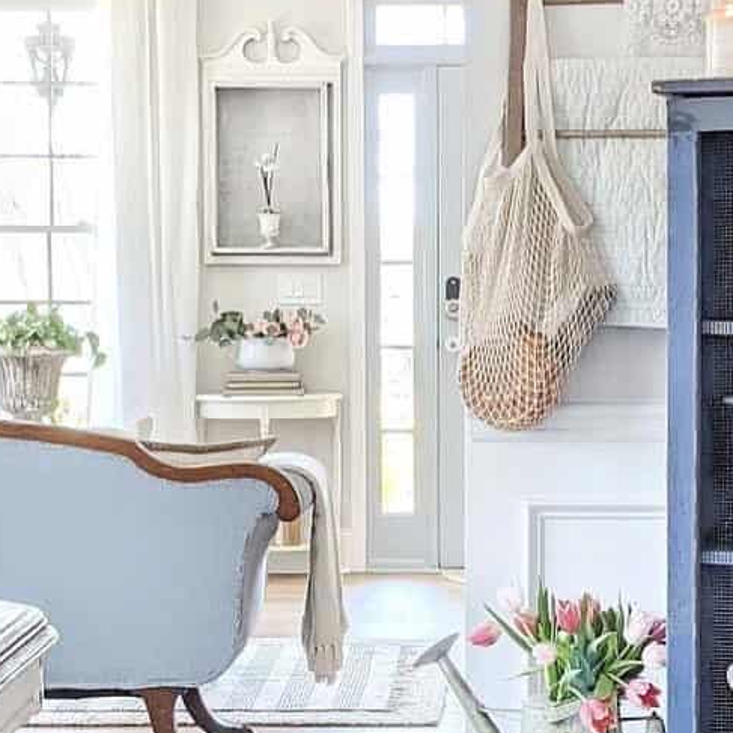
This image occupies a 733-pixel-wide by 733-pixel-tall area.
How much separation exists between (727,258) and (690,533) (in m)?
0.45

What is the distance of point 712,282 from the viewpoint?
128 inches

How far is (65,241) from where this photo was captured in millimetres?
8294

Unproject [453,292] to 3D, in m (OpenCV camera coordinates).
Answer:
(0.36, -0.30, 8.12)

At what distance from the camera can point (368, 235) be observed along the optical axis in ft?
27.1

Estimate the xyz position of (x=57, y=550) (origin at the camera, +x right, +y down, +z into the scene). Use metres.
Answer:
(-0.74, 0.44, 4.72)

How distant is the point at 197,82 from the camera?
8.17 meters

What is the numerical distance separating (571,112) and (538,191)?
0.17 meters

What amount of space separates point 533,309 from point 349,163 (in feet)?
15.5

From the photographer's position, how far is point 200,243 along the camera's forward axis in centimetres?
820

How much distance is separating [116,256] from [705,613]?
16.9ft

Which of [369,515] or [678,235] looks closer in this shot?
[678,235]

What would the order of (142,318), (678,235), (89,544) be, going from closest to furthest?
(678,235), (89,544), (142,318)

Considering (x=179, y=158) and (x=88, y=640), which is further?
(x=179, y=158)

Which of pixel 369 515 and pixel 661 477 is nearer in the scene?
pixel 661 477

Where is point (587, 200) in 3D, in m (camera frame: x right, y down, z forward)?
(0.41, -0.31, 3.66)

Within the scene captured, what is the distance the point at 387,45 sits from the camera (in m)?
8.24

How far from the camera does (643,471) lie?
12.1 feet

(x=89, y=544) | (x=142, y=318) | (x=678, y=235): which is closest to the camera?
(x=678, y=235)

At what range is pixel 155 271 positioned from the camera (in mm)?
8116

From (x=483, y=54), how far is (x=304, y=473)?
1711 mm

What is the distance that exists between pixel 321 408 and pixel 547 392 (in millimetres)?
4461

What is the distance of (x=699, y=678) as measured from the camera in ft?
10.7
